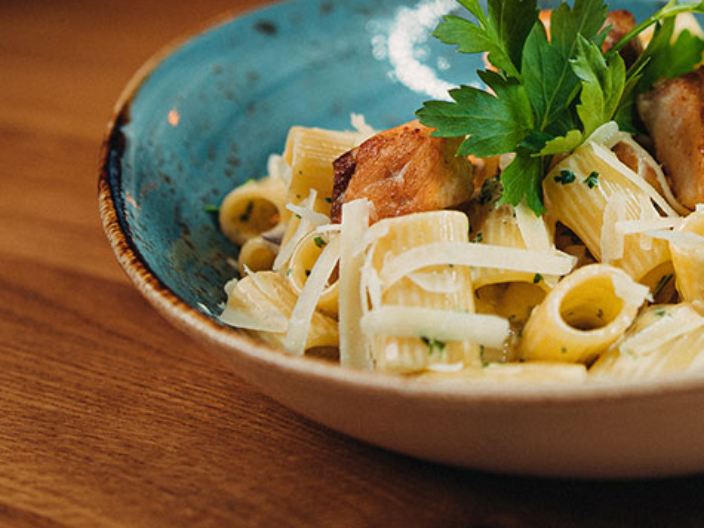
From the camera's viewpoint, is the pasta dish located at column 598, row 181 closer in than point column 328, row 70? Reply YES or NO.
YES
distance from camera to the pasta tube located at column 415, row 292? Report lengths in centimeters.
38.0 cm
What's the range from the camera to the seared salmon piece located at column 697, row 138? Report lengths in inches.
17.0 in
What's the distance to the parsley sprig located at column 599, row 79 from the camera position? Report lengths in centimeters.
42.8 cm
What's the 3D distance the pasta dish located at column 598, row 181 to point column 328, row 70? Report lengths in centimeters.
16.0 cm
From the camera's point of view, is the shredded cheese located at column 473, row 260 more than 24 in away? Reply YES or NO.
NO
